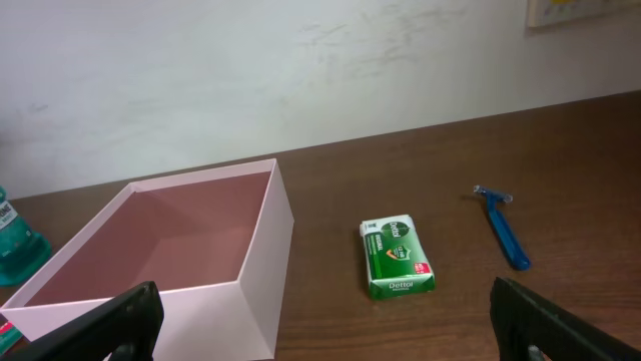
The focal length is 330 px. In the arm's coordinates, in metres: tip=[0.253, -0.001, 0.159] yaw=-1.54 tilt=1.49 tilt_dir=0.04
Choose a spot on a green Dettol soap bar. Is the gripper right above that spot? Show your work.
Green Dettol soap bar: pixel (399, 270)
Going straight down, the gripper lands: below the image
Offset right in the image ~ 0.046 m
Offset up in the image ~ 0.147 m
Image right, in the arm's axes = (cos(yaw), sin(yaw)) = (cos(-1.54), sin(-1.54)) = (0.031, -1.000)
Image up, in the arm's axes = (-sin(yaw), cos(yaw)) = (1.000, 0.031)
Move = offset right * image right + offset up * image up = 0.046 * (0.031, -1.000) + 0.147 * (1.000, 0.031) = (0.148, -0.041) m
Goal = tip + move = (0.253, -0.001) + (0.148, -0.041) = (0.401, -0.042) m
Distance to move = sqrt(0.148**2 + (-0.041)**2) = 0.154 m
Lined up (within 0.02 m)? 0.154 >= 0.02, so no
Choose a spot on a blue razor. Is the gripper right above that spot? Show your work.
Blue razor: pixel (515, 254)
Going straight down, the gripper lands: below the image
Offset right in the image ~ 0.156 m
Offset up in the image ~ 0.162 m
Image right, in the arm's axes = (cos(yaw), sin(yaw)) = (cos(-1.54), sin(-1.54)) = (0.031, -1.000)
Image up, in the arm's axes = (-sin(yaw), cos(yaw)) = (1.000, 0.031)
Move = offset right * image right + offset up * image up = 0.156 * (0.031, -1.000) + 0.162 * (1.000, 0.031) = (0.167, -0.151) m
Goal = tip + move = (0.253, -0.001) + (0.167, -0.151) = (0.420, -0.152) m
Distance to move = sqrt(0.167**2 + (-0.151)**2) = 0.225 m
Lined up (within 0.02 m)? 0.225 >= 0.02, so no
